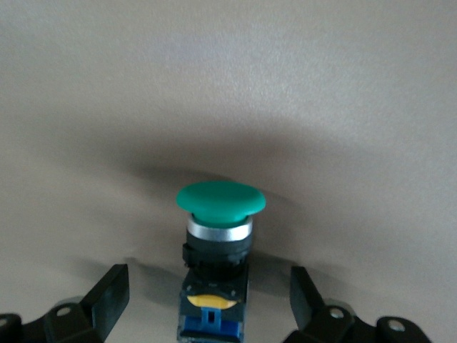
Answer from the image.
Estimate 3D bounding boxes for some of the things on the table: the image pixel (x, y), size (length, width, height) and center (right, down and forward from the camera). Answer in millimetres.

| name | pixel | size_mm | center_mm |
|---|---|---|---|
| green push button switch | [222, 204] | [37, 17, 30] | [-3, 13, 127] |

